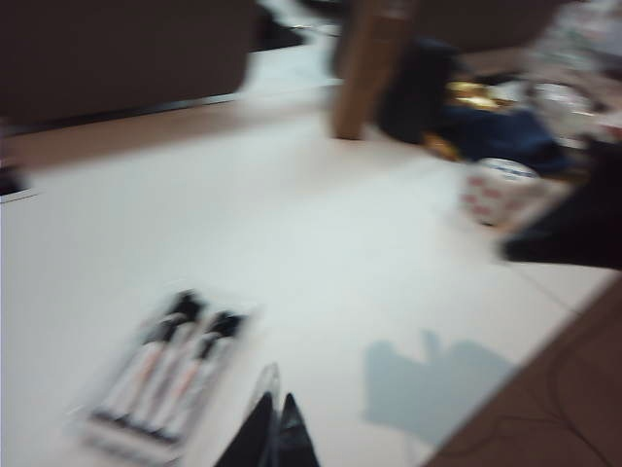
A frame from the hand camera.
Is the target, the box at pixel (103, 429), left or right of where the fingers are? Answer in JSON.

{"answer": "left"}

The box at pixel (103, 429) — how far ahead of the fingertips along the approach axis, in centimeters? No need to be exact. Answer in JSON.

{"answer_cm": 18}

